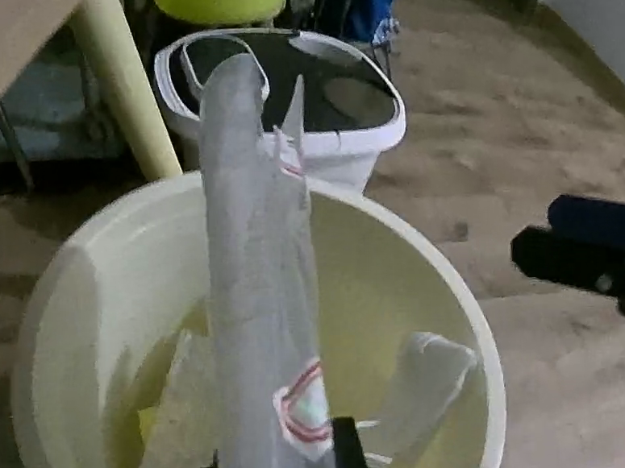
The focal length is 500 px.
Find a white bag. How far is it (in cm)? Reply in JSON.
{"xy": [274, 418], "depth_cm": 8.4}
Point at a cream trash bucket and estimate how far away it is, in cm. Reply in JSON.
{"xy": [127, 280], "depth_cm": 26.5}
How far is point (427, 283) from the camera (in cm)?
26.1
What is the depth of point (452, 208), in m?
1.090
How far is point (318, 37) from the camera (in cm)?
83.9
